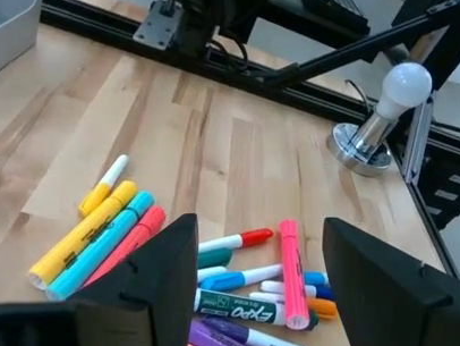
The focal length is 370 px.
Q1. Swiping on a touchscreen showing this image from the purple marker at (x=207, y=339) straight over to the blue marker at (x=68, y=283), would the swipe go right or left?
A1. left

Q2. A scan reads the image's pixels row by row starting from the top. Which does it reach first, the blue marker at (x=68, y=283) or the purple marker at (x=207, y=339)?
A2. the blue marker

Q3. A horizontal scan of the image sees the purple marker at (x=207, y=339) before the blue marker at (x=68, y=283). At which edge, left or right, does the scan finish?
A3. left

